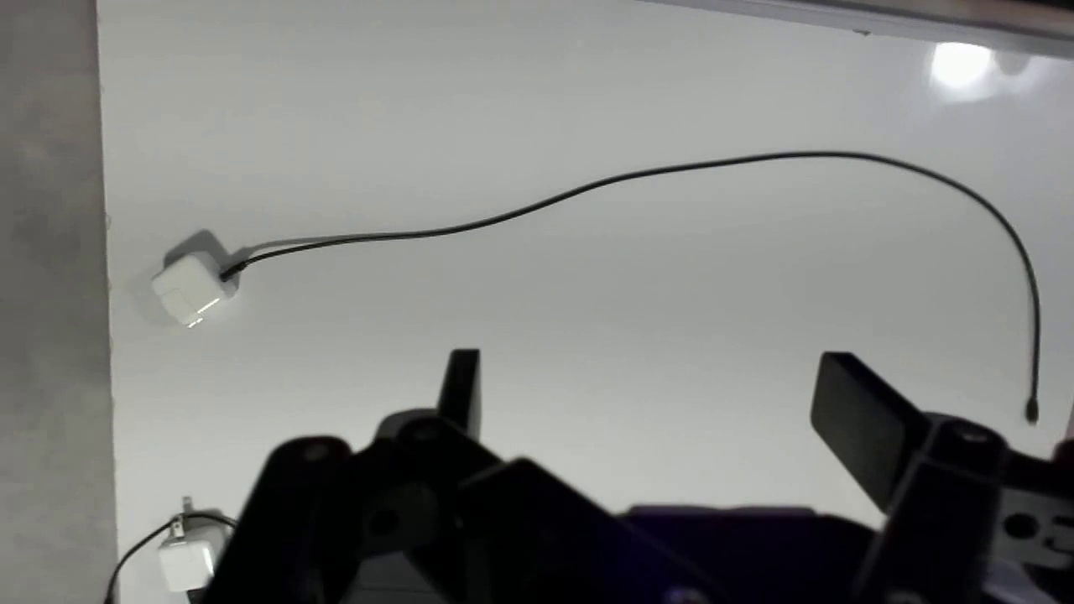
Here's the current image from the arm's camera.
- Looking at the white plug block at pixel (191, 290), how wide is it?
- 52 mm.
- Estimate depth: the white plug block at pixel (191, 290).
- 476 mm.
